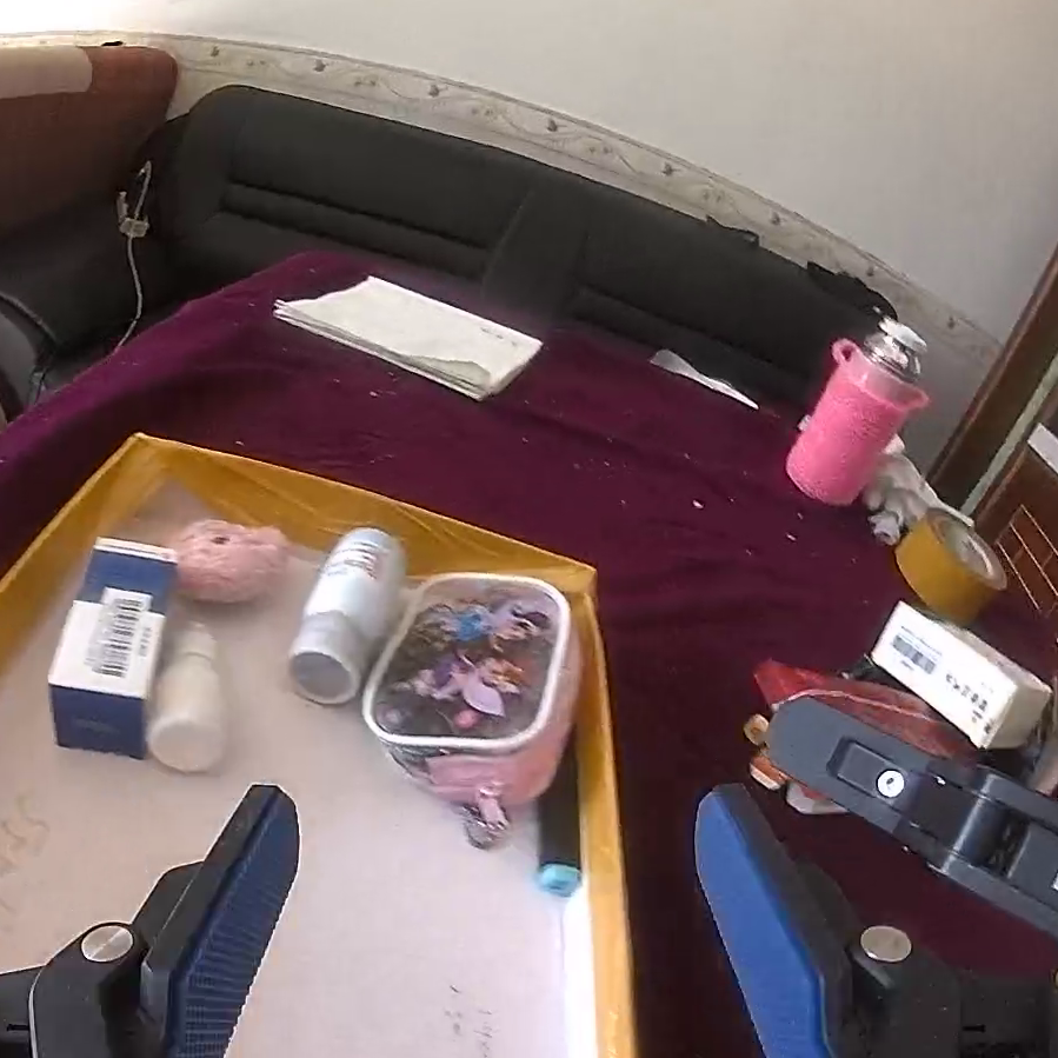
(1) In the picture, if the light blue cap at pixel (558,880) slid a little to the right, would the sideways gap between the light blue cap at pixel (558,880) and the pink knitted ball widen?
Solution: yes
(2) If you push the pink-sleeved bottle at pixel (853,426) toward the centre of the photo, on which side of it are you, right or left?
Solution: right
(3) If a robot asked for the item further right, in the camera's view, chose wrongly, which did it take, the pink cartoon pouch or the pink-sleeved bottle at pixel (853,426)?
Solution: the pink cartoon pouch
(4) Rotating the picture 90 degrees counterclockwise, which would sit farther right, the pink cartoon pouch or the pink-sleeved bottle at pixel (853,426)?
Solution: the pink cartoon pouch
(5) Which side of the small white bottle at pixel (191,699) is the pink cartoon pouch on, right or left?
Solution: right
